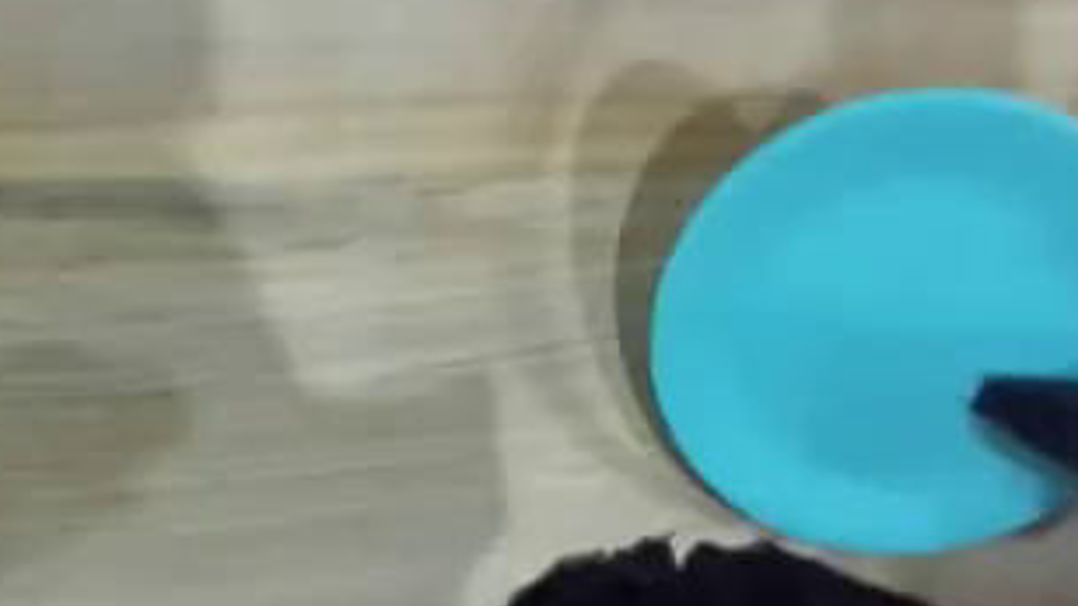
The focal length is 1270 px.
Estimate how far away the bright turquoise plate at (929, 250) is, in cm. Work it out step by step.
True size ≈ 11.5 cm
Opposite edges: (749, 515), (1074, 120)
Apparent size = sqrt((1074 - 749)^2 + (515 - 120)^2) = 512 px
Depth = focal length * true size / apparent size = 1270 * 11.5 / 512 = 28.5 cm
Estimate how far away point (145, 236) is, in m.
0.277
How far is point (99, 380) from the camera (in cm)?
28.0
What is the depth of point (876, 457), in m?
0.321
